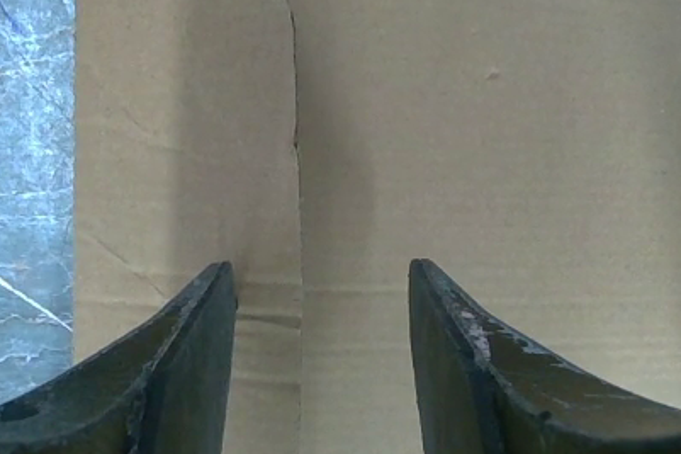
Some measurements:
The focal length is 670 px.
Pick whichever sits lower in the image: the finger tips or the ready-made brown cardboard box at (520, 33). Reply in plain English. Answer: The finger tips are lower in the image.
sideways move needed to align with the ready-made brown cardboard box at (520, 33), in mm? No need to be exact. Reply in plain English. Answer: That's 55 mm right.
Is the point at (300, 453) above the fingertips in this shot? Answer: No.
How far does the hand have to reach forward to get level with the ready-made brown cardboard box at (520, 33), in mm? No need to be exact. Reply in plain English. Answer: Approx. 63 mm.
